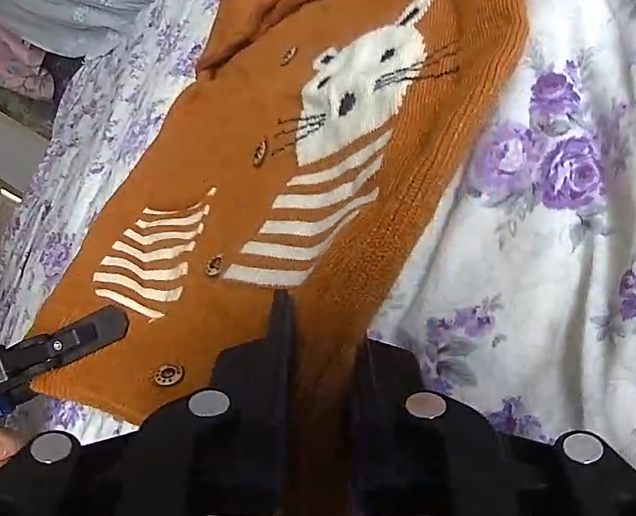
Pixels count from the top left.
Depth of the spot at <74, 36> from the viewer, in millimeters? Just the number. 1073
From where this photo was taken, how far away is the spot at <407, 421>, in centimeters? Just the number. 8.3
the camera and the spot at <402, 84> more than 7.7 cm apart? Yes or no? Yes
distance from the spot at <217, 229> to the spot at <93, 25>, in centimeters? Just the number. 105.5
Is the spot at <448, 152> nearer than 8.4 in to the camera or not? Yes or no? Yes
